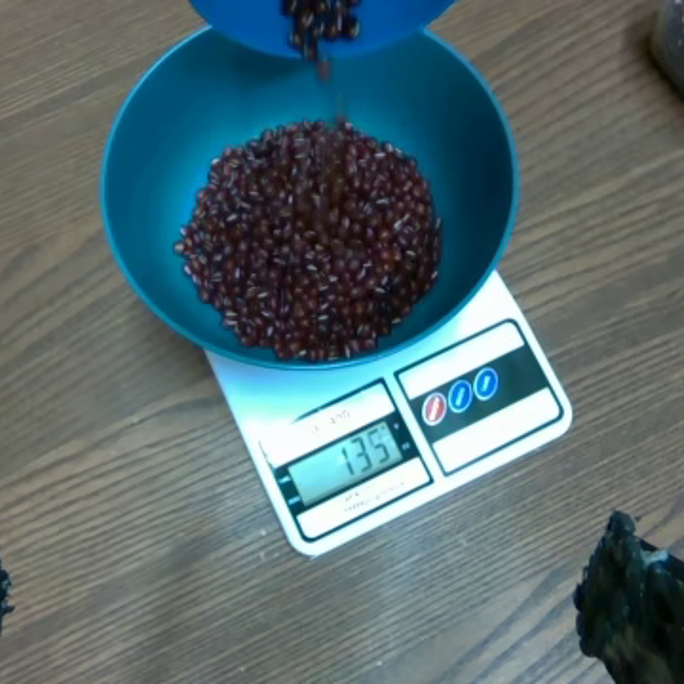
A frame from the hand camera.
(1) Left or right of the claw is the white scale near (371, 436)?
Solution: That's right.
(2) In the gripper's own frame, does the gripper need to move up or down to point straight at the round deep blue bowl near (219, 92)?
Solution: Go up.
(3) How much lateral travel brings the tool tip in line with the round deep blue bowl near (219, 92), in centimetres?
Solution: Maybe 4.0 cm left.
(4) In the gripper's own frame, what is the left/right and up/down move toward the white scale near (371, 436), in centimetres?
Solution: It's 3.3 cm right and 9.9 cm down.
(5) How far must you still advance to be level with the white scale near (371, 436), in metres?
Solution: 0.177 m forward.
